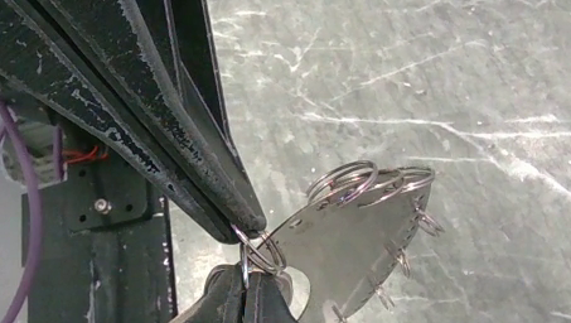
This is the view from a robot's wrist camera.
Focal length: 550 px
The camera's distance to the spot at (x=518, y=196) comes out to 38 centimetres.
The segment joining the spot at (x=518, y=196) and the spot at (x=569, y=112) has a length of 7 centimetres.
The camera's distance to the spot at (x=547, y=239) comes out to 36 centimetres.
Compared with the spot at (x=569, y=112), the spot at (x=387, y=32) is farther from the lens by 6 centimetres.
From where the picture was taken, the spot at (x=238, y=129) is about 45 centimetres away.
